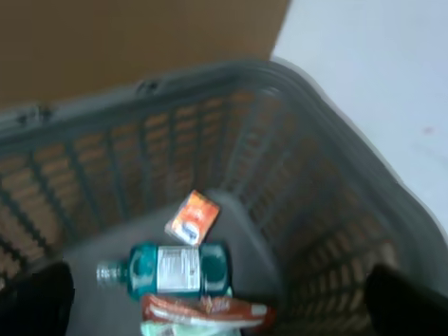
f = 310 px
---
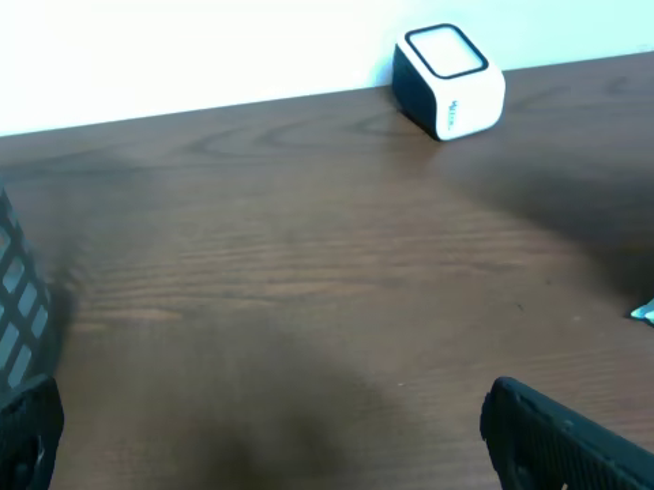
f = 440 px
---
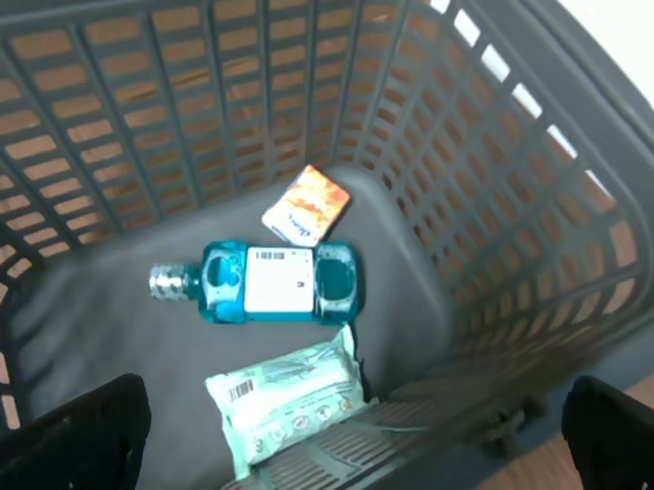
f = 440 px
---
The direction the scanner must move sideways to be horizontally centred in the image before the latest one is left.
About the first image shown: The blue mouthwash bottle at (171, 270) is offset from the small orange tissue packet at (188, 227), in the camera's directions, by 0.7 inches to the left, 2.0 inches down and 1.8 inches back.
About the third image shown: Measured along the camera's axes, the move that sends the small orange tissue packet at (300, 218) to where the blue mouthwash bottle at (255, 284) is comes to 1.3 inches to the left, 2.3 inches down and 1.6 inches back.
